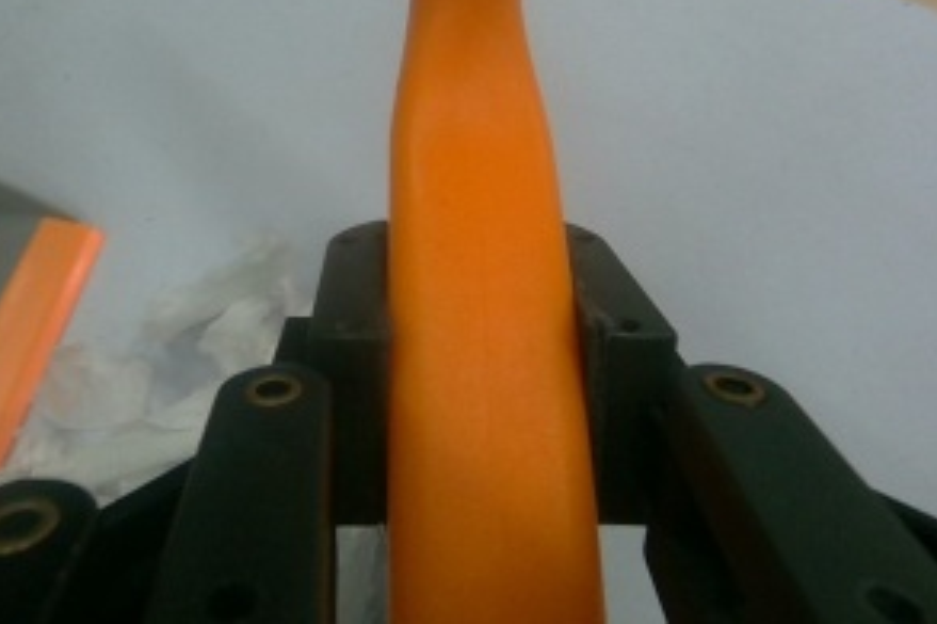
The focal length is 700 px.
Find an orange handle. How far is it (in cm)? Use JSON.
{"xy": [490, 468], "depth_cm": 7.3}
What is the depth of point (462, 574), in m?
0.07
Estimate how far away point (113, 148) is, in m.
0.21
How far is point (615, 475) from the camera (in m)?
0.08
